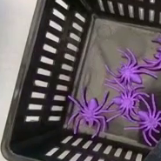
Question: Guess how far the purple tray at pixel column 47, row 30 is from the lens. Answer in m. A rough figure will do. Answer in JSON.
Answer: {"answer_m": 0.16}

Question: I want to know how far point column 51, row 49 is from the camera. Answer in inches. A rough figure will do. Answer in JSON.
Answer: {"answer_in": 7}

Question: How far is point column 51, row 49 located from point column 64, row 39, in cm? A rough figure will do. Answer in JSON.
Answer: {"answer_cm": 1}

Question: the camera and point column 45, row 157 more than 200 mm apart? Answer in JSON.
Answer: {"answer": false}

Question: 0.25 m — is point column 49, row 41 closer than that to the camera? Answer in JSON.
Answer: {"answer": true}

